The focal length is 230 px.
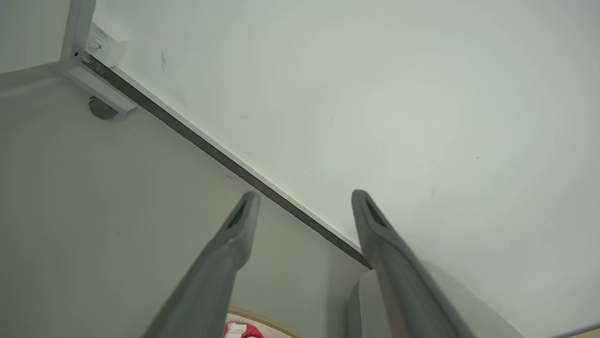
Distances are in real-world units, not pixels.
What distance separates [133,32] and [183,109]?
0.754 feet

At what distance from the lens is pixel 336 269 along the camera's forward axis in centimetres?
86.7

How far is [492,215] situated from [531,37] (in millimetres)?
554

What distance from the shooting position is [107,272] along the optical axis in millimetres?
421

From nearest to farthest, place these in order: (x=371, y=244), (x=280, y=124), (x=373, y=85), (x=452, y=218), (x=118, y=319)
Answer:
1. (x=371, y=244)
2. (x=118, y=319)
3. (x=373, y=85)
4. (x=280, y=124)
5. (x=452, y=218)

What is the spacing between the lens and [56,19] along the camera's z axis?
433 mm

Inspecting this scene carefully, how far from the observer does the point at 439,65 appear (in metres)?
0.56

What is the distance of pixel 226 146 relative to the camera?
759 mm

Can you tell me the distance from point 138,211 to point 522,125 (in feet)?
3.36

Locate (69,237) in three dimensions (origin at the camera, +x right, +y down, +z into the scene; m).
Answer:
(-0.434, 0.109, 0.411)

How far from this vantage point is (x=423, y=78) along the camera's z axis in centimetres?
58.3

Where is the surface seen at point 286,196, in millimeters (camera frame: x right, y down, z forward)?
(-49, 64, 835)

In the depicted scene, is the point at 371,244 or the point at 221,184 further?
the point at 221,184

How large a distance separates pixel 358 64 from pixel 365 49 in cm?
3.7

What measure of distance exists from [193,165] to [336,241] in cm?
61.2

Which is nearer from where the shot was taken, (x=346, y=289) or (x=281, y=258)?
(x=281, y=258)

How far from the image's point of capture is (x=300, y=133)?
0.70m

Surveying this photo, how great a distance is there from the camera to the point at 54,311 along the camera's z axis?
13.53 inches

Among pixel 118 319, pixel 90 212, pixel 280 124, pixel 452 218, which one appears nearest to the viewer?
pixel 118 319

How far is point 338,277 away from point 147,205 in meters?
0.66

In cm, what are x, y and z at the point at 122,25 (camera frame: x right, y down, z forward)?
(-48.0, -41.5, 59.0)

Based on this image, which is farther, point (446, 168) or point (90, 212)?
point (446, 168)

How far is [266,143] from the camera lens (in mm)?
738
